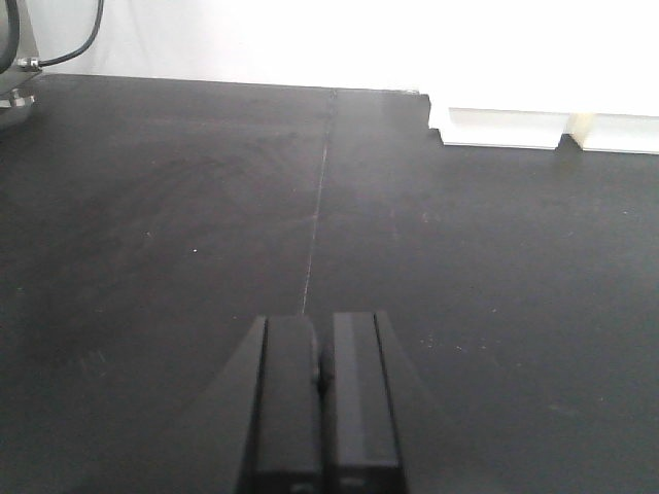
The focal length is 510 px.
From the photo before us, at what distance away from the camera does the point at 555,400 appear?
29.2 centimetres

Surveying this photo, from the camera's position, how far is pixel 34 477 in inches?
9.71

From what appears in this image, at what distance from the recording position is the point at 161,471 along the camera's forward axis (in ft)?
0.212

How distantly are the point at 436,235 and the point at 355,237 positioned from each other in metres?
0.068

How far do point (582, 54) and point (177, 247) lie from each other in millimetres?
619

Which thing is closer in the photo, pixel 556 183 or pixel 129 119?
pixel 556 183

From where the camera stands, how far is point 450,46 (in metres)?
0.672

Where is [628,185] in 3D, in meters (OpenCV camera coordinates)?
(0.315, -0.040, 0.524)

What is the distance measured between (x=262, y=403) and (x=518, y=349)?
0.281m

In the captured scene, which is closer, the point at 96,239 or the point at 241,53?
the point at 96,239

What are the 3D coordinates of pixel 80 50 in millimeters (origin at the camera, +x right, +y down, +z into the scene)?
(-342, -250, 737)

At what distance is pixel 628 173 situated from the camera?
0.548 m

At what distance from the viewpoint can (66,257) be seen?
39.4 cm

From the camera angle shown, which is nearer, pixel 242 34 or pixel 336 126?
pixel 336 126

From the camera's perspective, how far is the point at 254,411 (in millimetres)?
80

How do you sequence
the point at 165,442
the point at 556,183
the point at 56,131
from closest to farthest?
the point at 165,442
the point at 556,183
the point at 56,131

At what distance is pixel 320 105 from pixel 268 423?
0.646m

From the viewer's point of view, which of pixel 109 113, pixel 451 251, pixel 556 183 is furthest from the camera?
pixel 109 113

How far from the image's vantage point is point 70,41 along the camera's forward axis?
30.81 inches

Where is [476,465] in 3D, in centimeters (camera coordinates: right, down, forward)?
(2.0, 3.1, 6.7)

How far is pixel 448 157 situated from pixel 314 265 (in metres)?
0.247

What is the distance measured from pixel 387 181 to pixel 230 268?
0.200 m

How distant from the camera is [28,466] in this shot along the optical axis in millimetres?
251
